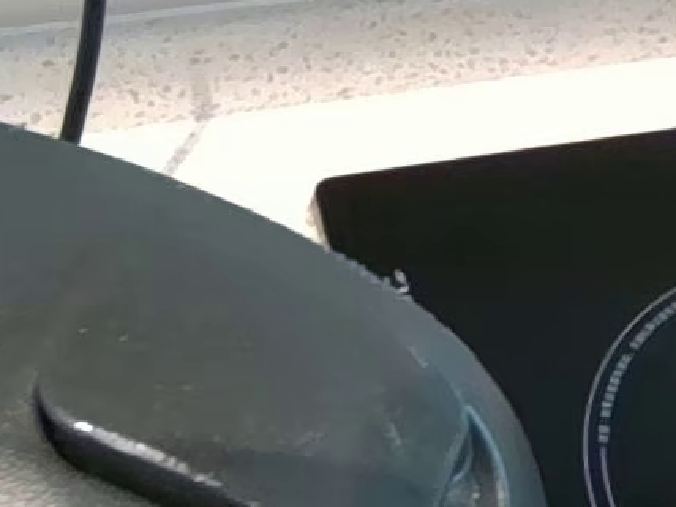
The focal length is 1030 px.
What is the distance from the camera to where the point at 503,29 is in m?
0.488

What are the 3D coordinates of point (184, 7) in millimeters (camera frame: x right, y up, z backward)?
(-65, 106, -475)

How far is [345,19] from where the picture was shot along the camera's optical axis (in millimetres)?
479

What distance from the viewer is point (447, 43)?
48.6cm

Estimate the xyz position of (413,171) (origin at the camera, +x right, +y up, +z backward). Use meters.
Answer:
(0.033, 0.034, -0.442)

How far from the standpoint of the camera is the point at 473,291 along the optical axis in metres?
0.392

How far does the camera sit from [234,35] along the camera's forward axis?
0.476 metres

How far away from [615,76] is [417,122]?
10.1 cm

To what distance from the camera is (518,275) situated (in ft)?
1.304

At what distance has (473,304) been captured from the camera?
38.8cm

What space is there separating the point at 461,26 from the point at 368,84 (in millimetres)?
51

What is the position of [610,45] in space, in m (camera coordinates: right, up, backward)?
(0.132, 0.100, -0.495)

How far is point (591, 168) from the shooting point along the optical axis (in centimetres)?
44.0

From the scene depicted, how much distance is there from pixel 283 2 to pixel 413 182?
0.105m

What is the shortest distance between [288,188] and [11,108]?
12.9 centimetres

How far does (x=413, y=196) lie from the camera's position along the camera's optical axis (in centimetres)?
43.2
